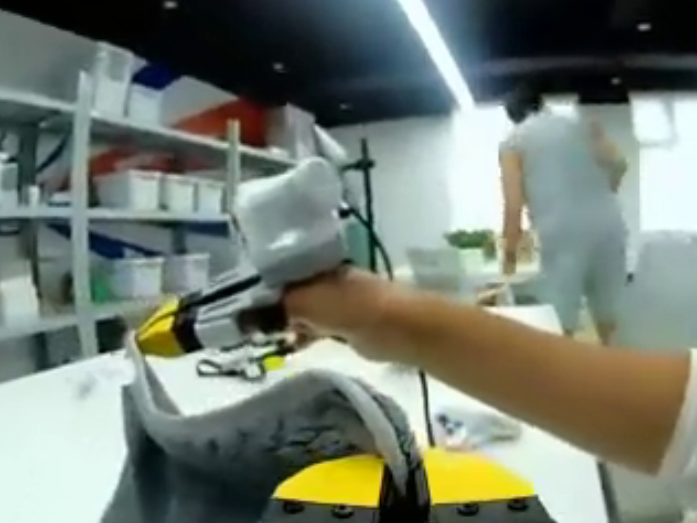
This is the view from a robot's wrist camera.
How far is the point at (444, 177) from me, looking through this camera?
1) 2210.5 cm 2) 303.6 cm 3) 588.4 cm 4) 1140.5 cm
3) 588.4 cm
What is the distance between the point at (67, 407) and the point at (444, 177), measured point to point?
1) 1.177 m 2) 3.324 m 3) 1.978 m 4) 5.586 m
4) 5.586 m
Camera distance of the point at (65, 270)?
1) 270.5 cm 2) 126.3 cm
1) 270.5 cm
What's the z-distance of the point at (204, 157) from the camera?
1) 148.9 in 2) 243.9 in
1) 148.9 in
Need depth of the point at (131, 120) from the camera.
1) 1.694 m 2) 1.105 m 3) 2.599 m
3) 2.599 m
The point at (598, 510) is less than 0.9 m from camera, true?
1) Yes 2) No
1) Yes
